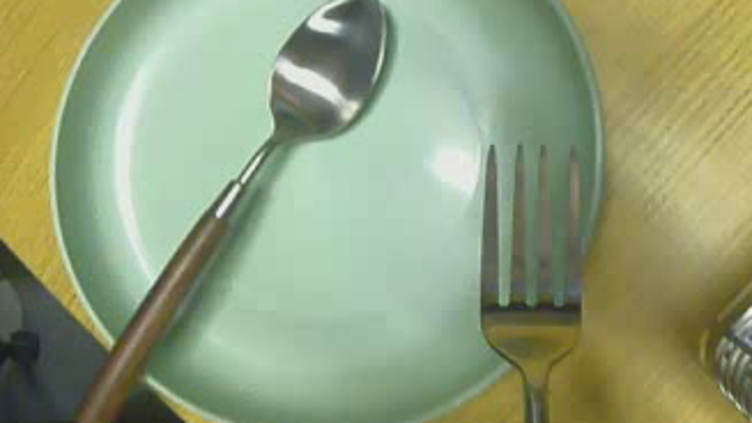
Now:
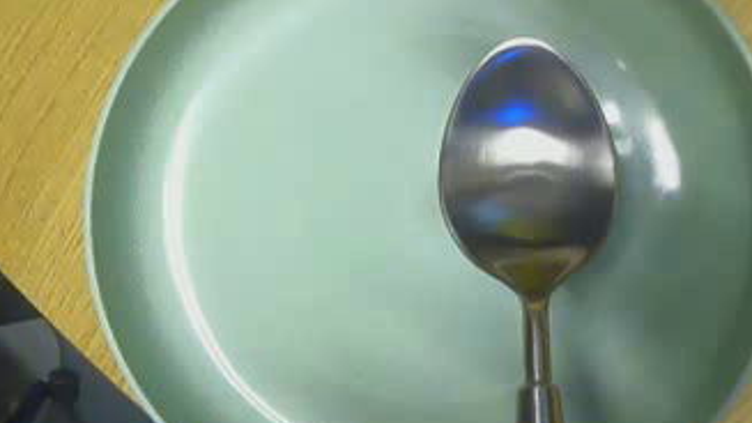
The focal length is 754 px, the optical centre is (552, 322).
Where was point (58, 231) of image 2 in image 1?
[26, 178]
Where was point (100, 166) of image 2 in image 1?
[63, 125]
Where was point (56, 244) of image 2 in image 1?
[24, 190]
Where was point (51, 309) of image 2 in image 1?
[22, 248]
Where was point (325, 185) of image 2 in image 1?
[240, 144]
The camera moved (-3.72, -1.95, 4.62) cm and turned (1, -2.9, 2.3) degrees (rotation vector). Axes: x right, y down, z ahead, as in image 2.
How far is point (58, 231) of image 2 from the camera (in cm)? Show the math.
In image 1: (26, 178)
Lens distortion: too large to triangulate
Depth ≈ 23.7 cm
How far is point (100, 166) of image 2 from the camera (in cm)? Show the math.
In image 1: (63, 125)
Lens distortion: too large to triangulate
Depth ≈ 19.8 cm
